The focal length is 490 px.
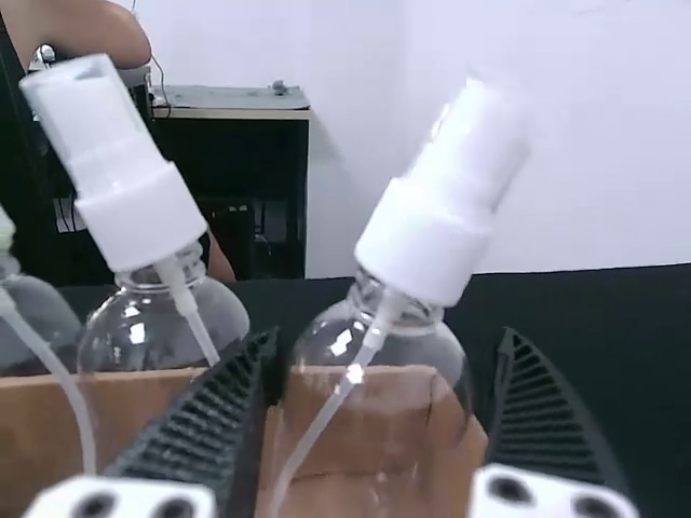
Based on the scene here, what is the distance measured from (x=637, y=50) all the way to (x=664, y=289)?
1.515 ft

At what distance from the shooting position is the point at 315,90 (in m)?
1.41

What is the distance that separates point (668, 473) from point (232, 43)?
4.846 feet

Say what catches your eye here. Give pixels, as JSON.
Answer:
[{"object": "capped bottle", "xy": [416, 336]}]

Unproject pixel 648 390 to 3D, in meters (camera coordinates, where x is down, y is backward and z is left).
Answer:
(0.064, -0.234, -0.147)

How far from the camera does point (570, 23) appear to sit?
0.72m

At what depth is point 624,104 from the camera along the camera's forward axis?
25.83 inches

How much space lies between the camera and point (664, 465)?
7.66 inches

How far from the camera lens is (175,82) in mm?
1473

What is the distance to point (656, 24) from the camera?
611 millimetres

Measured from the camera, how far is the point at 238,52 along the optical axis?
1427 mm

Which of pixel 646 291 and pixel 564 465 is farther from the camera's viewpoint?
pixel 646 291

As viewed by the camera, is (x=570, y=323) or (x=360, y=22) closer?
(x=570, y=323)

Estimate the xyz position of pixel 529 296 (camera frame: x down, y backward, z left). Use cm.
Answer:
(2.6, -30.9, -11.9)

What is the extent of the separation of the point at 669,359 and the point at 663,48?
52.3 centimetres

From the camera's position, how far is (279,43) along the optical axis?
1414mm

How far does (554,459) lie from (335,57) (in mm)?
1397

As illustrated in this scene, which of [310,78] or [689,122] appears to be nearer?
[689,122]
